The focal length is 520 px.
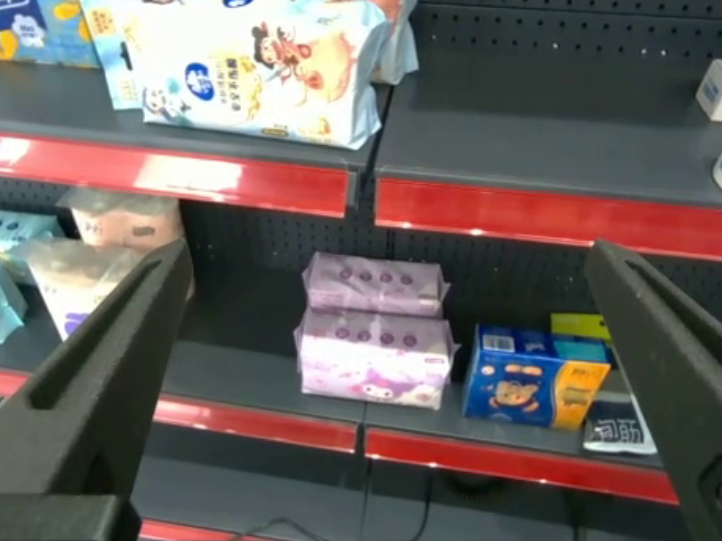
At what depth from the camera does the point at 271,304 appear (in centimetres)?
85.4

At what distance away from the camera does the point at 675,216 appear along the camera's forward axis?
0.407 meters

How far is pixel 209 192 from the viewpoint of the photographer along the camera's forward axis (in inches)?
17.22

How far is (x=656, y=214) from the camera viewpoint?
40.8cm

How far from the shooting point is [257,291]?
2.876ft

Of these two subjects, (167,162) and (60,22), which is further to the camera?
(60,22)

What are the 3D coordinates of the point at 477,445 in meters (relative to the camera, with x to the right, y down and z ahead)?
(0.151, 0.232, 0.675)

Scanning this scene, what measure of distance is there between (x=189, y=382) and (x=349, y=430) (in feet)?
0.777

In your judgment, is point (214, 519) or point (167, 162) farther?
point (214, 519)

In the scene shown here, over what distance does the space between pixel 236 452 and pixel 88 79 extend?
2.466 ft

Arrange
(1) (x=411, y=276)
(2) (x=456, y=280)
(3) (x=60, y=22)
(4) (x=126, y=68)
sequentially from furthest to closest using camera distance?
1. (2) (x=456, y=280)
2. (1) (x=411, y=276)
3. (3) (x=60, y=22)
4. (4) (x=126, y=68)

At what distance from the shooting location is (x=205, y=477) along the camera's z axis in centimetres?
98.5

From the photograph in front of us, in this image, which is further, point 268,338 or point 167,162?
point 268,338

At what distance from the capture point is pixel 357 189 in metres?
0.432

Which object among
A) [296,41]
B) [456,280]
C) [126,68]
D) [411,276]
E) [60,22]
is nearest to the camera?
[296,41]

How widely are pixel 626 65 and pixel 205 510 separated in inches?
38.43

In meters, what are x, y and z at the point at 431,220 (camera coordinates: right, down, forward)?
(0.057, -0.040, 0.429)

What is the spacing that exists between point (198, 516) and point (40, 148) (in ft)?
2.450

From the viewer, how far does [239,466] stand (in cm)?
100.3

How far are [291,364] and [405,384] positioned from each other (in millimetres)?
179

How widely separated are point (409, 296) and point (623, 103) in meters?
0.354

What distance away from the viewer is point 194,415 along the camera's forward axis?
695mm

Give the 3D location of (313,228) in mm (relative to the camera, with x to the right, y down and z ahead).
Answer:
(-81, -68, 852)
